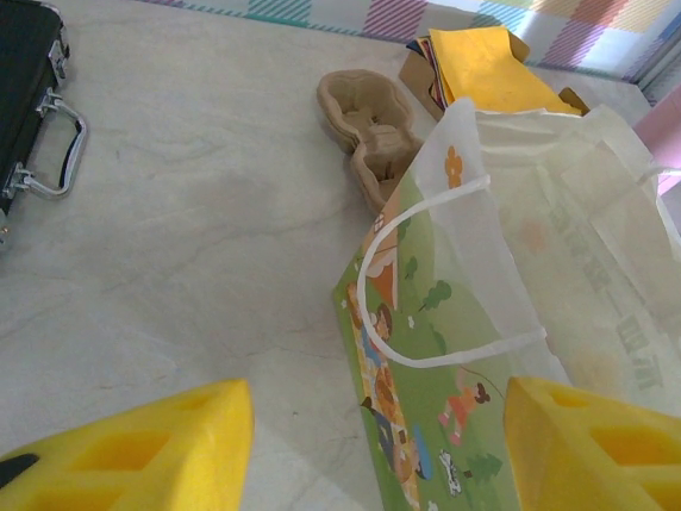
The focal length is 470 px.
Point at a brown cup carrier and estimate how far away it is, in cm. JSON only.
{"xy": [369, 112], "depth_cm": 59.1}
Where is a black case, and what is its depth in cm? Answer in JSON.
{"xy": [32, 31], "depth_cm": 43.8}
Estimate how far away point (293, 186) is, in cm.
51.5
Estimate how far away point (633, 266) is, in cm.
29.0
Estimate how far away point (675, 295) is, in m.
0.268
